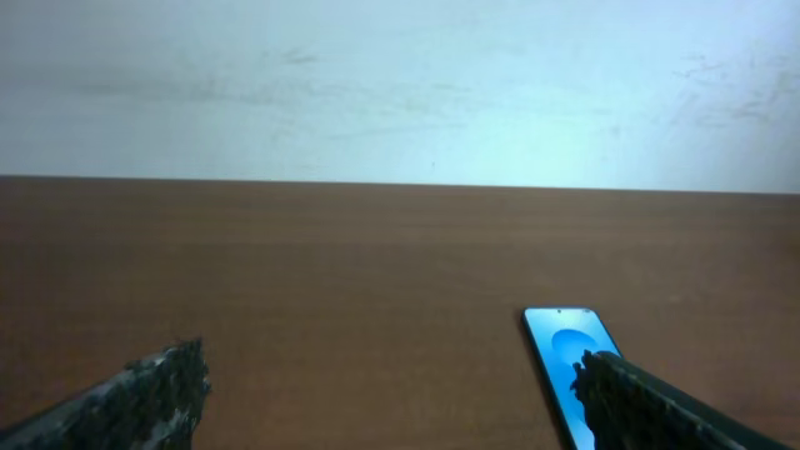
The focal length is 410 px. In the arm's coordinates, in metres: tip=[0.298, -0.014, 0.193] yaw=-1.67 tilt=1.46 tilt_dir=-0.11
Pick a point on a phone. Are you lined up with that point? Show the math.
Phone: at (568, 331)
Where the gripper would land, going straight down: below the picture
Gap right in the picture ≈ 0.169 m
Gap up in the picture ≈ 0.205 m
Picture right, in the arm's axes = (cos(yaw), sin(yaw)) = (cos(-1.67), sin(-1.67)) = (-0.099, -0.995)
Picture up, in the arm's axes = (-sin(yaw), cos(yaw)) = (0.995, -0.099)
Move = gap right * picture right + gap up * picture up = 0.169 * (-0.099, -0.995) + 0.205 * (0.995, -0.099) = (0.187, -0.188) m
Target = tip + move = (0.298, -0.014) + (0.187, -0.188) = (0.485, -0.202) m
Length of the move = sqrt(0.187^2 + (-0.188)^2) = 0.265 m
Lined up (within 0.02 m)? 0.265 >= 0.02, so no
